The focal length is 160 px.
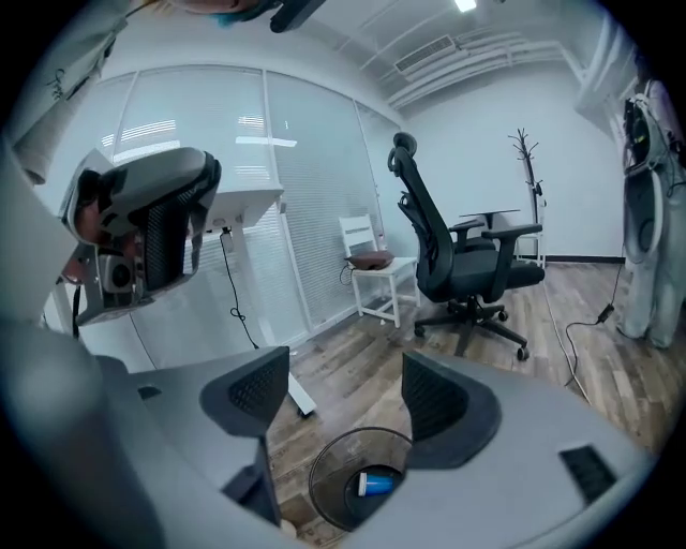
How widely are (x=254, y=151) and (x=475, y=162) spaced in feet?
8.972

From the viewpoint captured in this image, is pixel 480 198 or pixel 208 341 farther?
pixel 480 198

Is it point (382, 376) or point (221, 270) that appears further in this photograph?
point (221, 270)

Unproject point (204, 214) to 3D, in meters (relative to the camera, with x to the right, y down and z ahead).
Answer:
(-0.124, -0.049, 0.120)

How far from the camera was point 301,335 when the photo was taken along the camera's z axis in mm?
1173

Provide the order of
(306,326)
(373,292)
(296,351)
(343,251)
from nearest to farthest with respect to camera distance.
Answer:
1. (296,351)
2. (306,326)
3. (343,251)
4. (373,292)

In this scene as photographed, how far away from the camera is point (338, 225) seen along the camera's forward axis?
1.356 metres

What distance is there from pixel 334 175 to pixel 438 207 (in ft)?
6.045

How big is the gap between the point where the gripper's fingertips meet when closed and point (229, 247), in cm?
68.3

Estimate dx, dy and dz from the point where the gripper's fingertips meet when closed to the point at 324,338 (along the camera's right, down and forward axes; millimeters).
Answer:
(-102, 489, 1075)

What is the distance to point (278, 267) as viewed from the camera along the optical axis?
42.06 inches

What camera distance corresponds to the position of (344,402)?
0.604m

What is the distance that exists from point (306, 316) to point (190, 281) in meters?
0.813

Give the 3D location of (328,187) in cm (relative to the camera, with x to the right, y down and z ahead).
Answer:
(-8.3, -68.2, 127.9)

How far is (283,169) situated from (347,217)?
66.8cm

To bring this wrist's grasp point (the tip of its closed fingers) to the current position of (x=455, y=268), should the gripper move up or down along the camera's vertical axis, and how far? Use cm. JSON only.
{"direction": "up", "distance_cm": 5.0}

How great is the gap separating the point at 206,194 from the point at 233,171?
3.553ft

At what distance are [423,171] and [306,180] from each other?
2.140 meters

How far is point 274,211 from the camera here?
3.374 ft

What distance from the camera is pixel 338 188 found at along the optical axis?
134.2 cm

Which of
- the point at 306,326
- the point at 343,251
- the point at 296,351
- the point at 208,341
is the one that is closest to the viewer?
the point at 208,341

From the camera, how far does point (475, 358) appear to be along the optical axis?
612 millimetres

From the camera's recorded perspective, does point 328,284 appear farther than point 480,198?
No

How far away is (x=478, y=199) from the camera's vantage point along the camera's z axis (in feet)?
5.839

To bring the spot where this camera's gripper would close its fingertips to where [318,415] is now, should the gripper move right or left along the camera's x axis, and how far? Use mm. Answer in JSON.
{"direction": "left", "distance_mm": 77}

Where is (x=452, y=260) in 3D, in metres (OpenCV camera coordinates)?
(0.445, -0.031, 0.551)

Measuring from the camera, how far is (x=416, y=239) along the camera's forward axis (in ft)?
7.430
